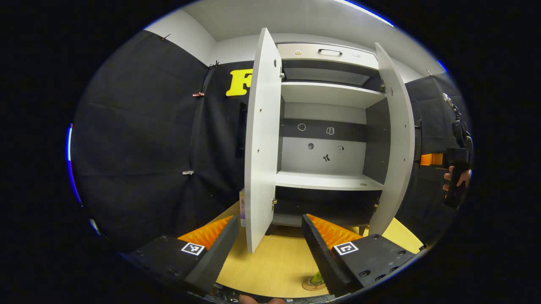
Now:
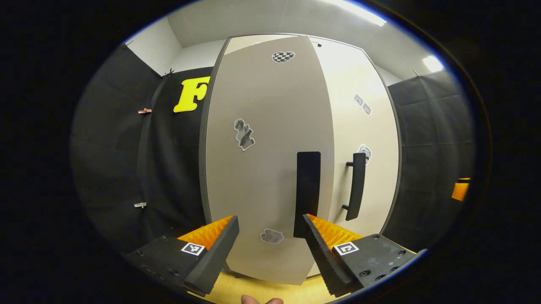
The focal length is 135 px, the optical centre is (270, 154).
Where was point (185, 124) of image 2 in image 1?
[236, 105]
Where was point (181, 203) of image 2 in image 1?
[227, 170]
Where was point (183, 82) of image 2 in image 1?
[232, 72]
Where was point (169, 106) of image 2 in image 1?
[220, 91]
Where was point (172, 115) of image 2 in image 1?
[223, 98]
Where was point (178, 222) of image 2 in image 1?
[222, 190]
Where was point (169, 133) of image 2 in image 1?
[222, 113]
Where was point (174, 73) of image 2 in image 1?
[220, 64]
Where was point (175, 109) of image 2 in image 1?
[227, 94]
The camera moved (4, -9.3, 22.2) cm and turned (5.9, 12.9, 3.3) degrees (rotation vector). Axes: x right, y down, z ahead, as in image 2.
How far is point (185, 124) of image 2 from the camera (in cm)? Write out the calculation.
Same point in image 1: (236, 105)
Lens distortion: too large to triangulate
Depth by eye ≈ 73.6 cm
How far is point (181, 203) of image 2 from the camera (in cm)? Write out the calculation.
Same point in image 1: (227, 170)
Lens distortion: too large to triangulate
Depth by eye ≈ 70.8 cm
